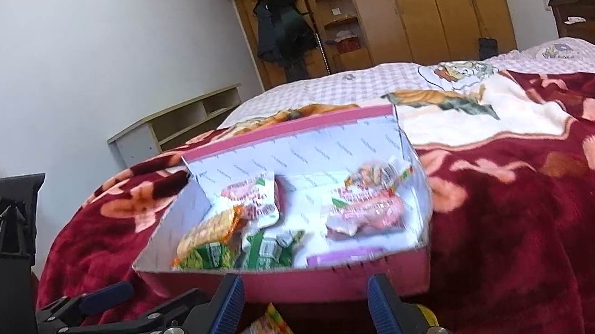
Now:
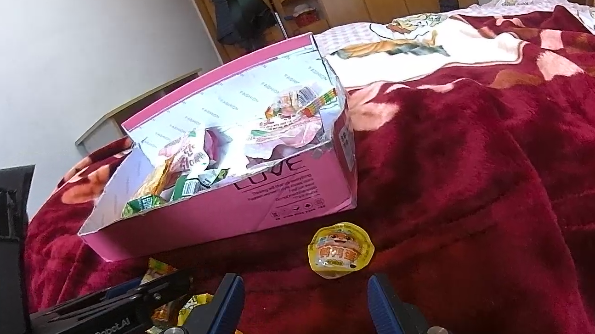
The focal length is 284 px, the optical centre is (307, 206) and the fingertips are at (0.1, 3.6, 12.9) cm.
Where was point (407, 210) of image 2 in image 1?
[469, 300]
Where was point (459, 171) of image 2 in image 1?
[515, 270]
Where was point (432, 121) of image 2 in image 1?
[496, 215]
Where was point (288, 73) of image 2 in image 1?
[364, 138]
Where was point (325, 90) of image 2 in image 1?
[404, 167]
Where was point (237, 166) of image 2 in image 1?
[316, 234]
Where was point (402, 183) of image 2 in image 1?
[467, 274]
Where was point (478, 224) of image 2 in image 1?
[527, 322]
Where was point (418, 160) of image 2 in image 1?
[482, 253]
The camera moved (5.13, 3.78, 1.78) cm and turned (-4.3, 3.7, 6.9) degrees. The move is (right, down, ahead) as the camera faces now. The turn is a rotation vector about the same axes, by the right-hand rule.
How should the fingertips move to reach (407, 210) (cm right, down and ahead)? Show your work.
In image 1: (469, 300)
Lens distortion: too large to triangulate
Estimated depth ≈ 16.8 cm
Right of the camera ≈ 6.2 cm
Down from the camera ≈ 0.2 cm
Offset = (right, down, depth) - fingertips = (6.2, 0.2, 16.8) - (0.1, 3.6, 12.9) = (6.1, -3.4, 3.9) cm
Between the fingers? no
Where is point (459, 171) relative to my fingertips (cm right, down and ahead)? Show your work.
In image 1: (515, 270)
Lens distortion: too large to triangulate
Estimated depth ≈ 15.7 cm
Right of the camera ≈ 9.4 cm
Down from the camera ≈ -2.2 cm
Offset = (right, down, depth) - fingertips = (9.4, -2.2, 15.7) - (0.1, 3.6, 12.9) = (9.3, -5.8, 2.8) cm
Between the fingers? no
